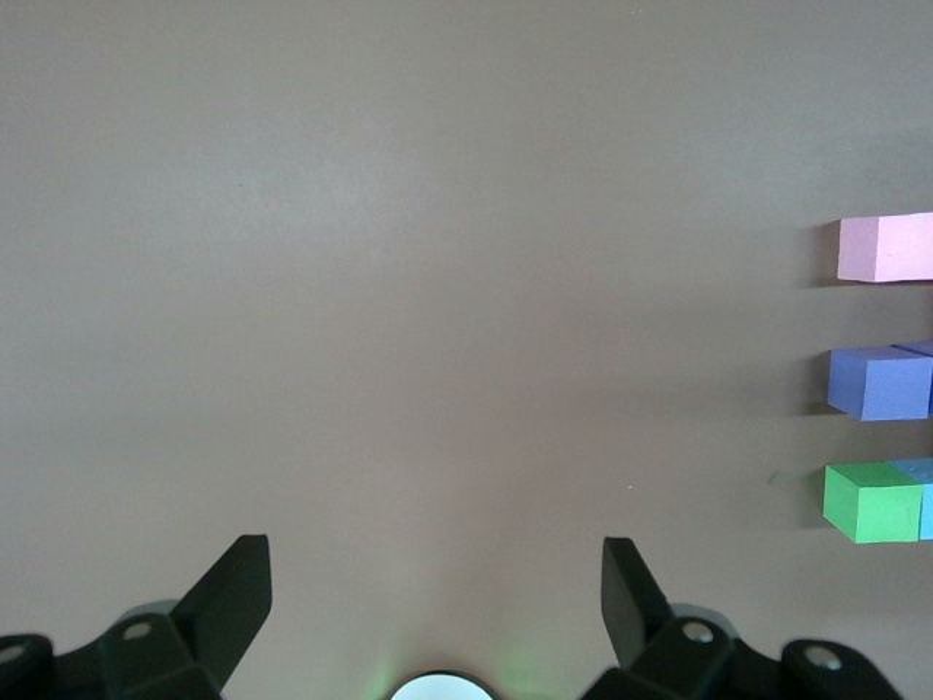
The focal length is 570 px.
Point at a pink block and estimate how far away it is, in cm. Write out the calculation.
Location: (882, 248)
Opposite edges: (885, 216), (885, 280)
Apparent size = 280 - 216 = 64 px
Actual size ≈ 5.7 cm
Depth = focal length * actual size / apparent size = 570 * 5.7 / 64 = 50.8 cm
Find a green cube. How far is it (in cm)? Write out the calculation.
Location: (872, 499)
Opposite edges: (873, 463), (873, 541)
Apparent size = 541 - 463 = 78 px
Actual size ≈ 8.2 cm
Depth = focal length * actual size / apparent size = 570 * 8.2 / 78 = 59.9 cm
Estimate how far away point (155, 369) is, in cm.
63.5
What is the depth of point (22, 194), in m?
0.60
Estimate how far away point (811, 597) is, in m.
0.65
